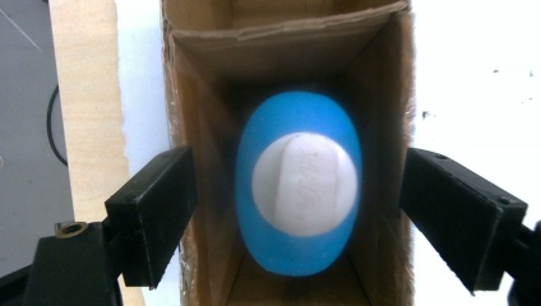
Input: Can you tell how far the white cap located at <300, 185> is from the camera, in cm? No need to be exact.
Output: 8 centimeters.
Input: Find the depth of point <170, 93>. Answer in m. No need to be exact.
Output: 0.11 meters.
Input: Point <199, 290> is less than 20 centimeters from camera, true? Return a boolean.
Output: True
